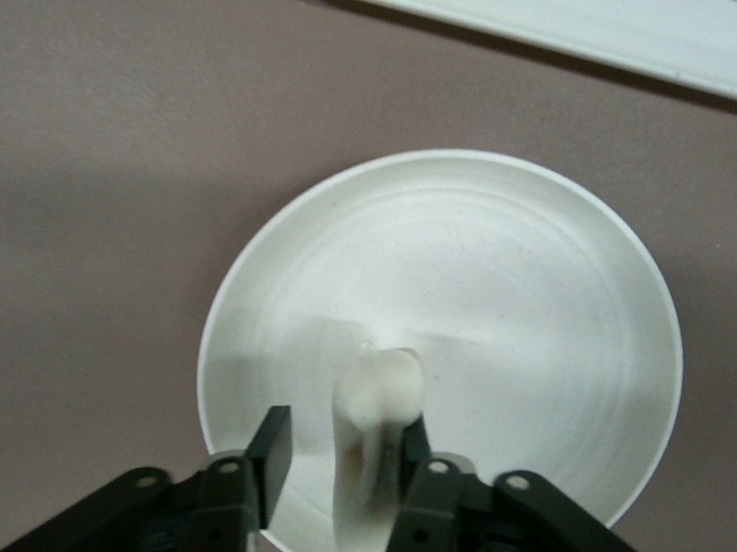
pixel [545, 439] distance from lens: 20.3 centimeters
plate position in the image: [518, 299]
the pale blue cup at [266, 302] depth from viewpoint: Not in frame
